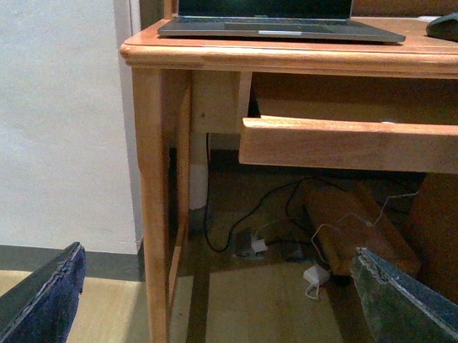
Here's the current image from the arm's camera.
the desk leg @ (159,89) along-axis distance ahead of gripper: 0.342m
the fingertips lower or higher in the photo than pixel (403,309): higher
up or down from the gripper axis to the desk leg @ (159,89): down
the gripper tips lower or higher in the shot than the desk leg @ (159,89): lower
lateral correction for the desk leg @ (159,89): left
